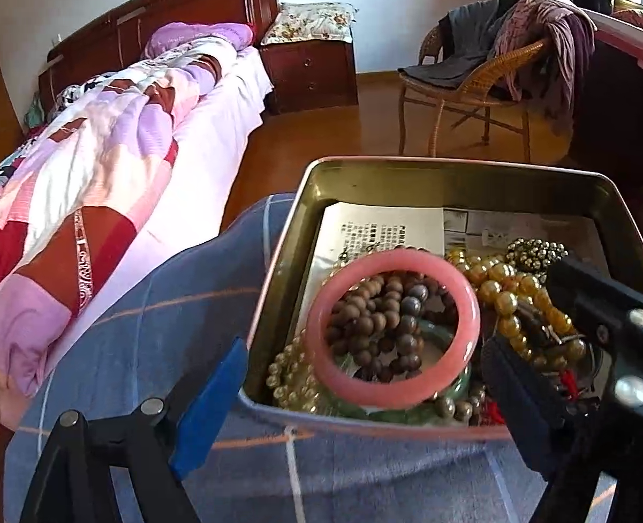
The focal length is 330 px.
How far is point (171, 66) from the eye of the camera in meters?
1.07

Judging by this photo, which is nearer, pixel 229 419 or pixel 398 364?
pixel 398 364

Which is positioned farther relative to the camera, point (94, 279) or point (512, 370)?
point (94, 279)

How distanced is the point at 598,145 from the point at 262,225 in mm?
1490

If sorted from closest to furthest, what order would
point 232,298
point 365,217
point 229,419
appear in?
point 229,419, point 232,298, point 365,217

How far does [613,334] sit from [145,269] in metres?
0.67

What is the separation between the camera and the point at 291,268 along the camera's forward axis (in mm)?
173

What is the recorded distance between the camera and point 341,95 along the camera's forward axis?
70.58 inches

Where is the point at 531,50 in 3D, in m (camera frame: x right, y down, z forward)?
(0.536, -0.562, 0.603)

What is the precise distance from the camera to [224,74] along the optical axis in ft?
3.96

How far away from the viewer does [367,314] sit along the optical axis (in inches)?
5.37

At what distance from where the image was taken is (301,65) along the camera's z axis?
164.9cm

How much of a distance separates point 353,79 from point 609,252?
1.89 metres

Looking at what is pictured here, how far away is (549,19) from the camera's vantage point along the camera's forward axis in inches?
21.28

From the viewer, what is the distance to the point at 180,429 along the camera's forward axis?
0.07 meters

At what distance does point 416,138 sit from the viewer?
1.43 m

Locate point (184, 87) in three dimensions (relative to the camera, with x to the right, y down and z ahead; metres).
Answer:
(-0.453, -0.539, 0.878)

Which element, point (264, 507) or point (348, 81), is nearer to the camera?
point (264, 507)

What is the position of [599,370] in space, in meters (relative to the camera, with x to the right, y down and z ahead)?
(0.144, 0.061, 0.121)

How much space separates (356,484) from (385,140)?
156.9cm

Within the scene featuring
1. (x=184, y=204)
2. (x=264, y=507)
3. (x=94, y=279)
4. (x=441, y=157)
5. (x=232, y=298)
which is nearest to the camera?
(x=264, y=507)

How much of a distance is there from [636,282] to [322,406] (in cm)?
18.4

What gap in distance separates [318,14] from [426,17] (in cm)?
78.9
